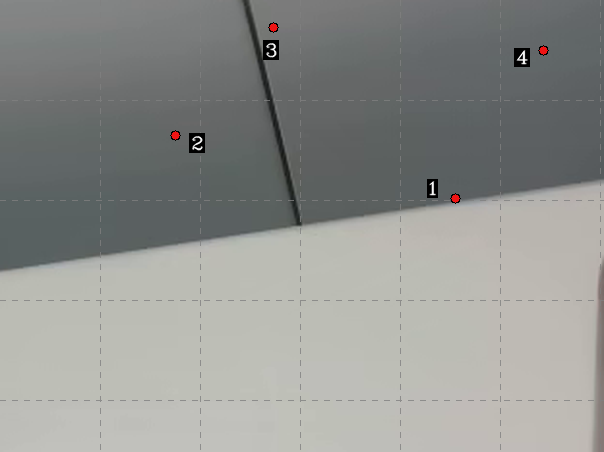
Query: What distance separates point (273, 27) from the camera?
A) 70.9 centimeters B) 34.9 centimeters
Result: A)
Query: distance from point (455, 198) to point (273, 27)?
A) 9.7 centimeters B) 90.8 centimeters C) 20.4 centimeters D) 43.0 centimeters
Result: C)
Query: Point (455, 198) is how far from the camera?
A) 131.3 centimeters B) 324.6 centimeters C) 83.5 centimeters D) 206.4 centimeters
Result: C)
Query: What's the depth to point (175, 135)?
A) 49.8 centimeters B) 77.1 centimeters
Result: B)
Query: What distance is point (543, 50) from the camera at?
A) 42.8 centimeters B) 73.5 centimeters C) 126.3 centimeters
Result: B)
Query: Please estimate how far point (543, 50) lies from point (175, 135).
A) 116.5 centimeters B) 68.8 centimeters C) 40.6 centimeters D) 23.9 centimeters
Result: D)
